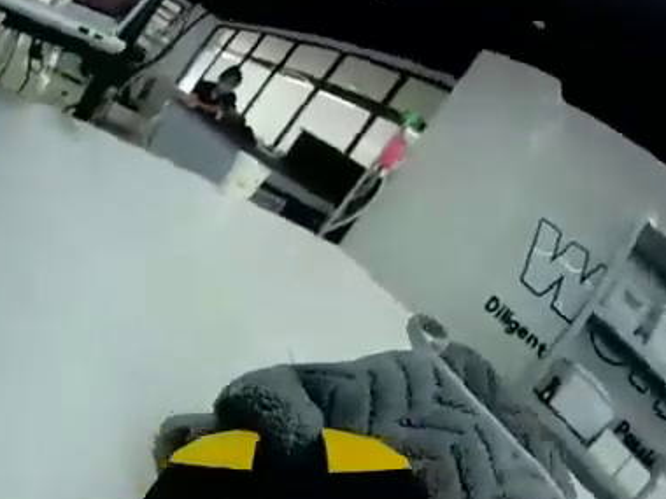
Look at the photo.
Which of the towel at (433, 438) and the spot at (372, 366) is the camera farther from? the spot at (372, 366)
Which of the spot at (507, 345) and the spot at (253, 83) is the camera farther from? the spot at (253, 83)
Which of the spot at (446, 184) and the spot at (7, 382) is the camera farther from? the spot at (446, 184)
